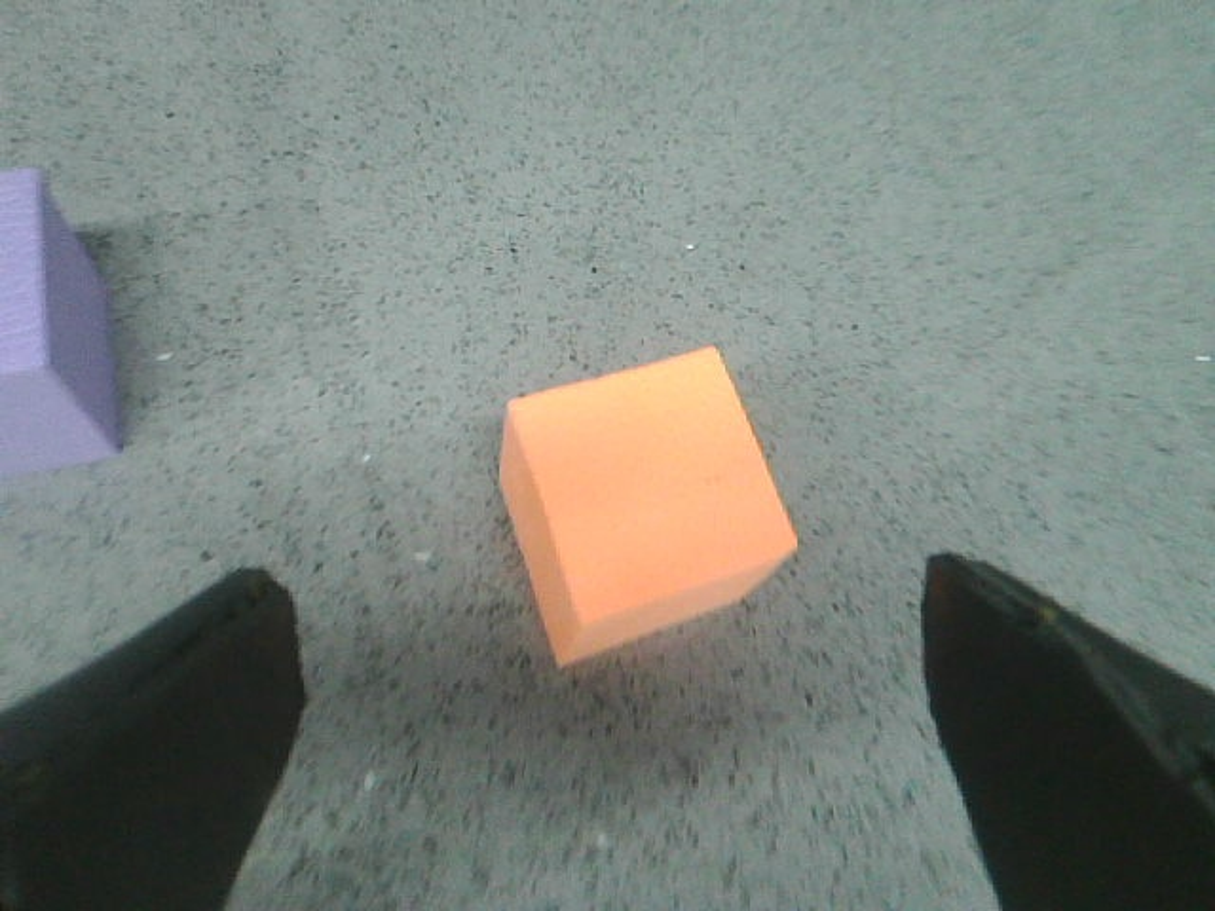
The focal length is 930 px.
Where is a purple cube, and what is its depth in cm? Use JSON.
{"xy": [57, 361], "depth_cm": 23.0}
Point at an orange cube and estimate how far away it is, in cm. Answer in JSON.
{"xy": [642, 501], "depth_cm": 22.8}
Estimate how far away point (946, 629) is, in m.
0.101
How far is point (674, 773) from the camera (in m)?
0.263
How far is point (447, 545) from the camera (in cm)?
27.9
